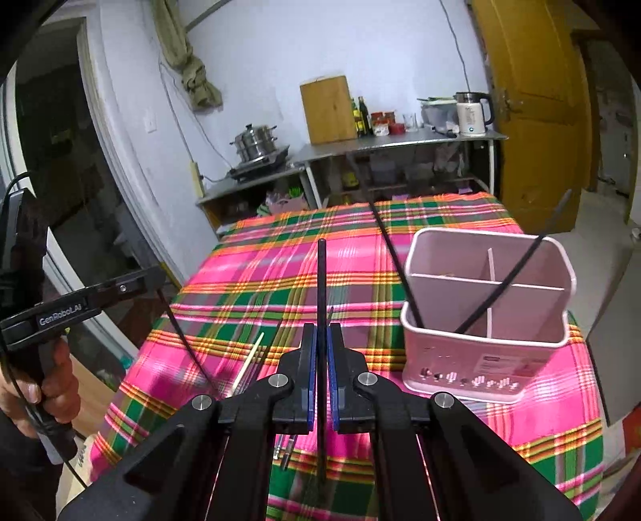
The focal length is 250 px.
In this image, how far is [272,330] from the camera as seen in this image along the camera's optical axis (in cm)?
35.7

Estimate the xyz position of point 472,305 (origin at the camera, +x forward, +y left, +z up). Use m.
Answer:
(0.180, -0.131, -0.031)

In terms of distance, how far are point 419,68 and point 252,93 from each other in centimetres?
111.4

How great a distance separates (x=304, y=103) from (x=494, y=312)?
1619 millimetres

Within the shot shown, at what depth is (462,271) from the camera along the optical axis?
21.5 centimetres

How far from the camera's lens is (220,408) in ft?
0.222

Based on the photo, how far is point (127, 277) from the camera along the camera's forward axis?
0.143 m

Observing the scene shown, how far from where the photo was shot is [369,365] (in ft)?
0.883

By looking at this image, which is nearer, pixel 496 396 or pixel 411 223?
pixel 496 396

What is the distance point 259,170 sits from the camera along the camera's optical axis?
4.147ft

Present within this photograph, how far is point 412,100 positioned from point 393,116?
18.1cm

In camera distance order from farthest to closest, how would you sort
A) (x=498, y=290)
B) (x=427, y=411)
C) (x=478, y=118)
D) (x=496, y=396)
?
(x=478, y=118), (x=496, y=396), (x=498, y=290), (x=427, y=411)

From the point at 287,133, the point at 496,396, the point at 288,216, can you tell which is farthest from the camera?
the point at 287,133

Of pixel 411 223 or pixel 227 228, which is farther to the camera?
pixel 227 228

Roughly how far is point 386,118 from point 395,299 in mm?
1391

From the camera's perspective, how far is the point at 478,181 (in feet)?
3.994

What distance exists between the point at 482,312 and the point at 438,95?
5.312 feet

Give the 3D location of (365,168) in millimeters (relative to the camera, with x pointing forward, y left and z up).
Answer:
(1449, -299, 636)

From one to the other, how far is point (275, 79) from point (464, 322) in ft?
5.676

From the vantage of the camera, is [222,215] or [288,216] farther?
[222,215]

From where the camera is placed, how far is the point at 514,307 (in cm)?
15.8

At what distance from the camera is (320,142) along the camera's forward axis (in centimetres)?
146.3

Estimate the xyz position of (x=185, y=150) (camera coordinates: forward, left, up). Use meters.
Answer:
(1.238, 0.823, 0.736)
